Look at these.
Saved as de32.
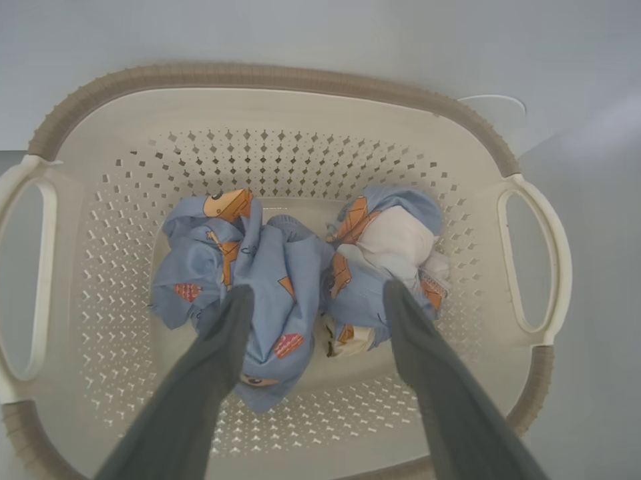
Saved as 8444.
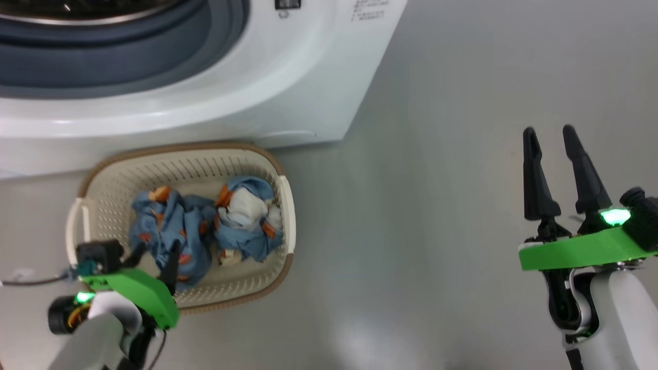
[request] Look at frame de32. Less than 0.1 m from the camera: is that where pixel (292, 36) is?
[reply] Nope.
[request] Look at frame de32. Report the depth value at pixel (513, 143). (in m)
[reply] ~0.318 m.
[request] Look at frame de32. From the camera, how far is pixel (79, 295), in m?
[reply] ~0.186 m.
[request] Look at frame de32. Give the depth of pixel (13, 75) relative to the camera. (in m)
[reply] ~0.189 m.
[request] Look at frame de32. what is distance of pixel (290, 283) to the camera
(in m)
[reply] ~0.217 m.
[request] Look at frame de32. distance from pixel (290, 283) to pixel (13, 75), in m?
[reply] ~0.204 m.
